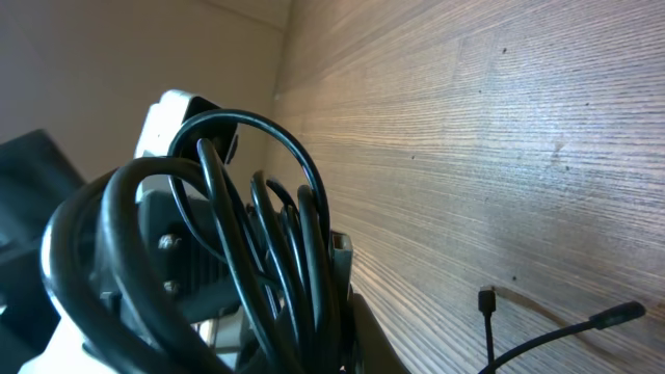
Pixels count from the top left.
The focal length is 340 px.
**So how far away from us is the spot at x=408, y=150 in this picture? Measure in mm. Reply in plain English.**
The z-distance from the camera to the spot at x=408, y=150 is 332 mm.

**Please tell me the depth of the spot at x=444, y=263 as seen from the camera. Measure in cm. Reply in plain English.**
Relative to the camera, the spot at x=444, y=263 sits at a depth of 27.3 cm.

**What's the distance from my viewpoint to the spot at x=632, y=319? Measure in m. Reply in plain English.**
The distance between the lens and the spot at x=632, y=319 is 0.161 m.

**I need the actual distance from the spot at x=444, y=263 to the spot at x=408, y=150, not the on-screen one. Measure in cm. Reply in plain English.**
The distance separating the spot at x=444, y=263 and the spot at x=408, y=150 is roughly 11.6 cm.

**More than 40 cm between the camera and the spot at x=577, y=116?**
Nope.

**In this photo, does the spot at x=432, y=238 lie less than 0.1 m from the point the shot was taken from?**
Nope.

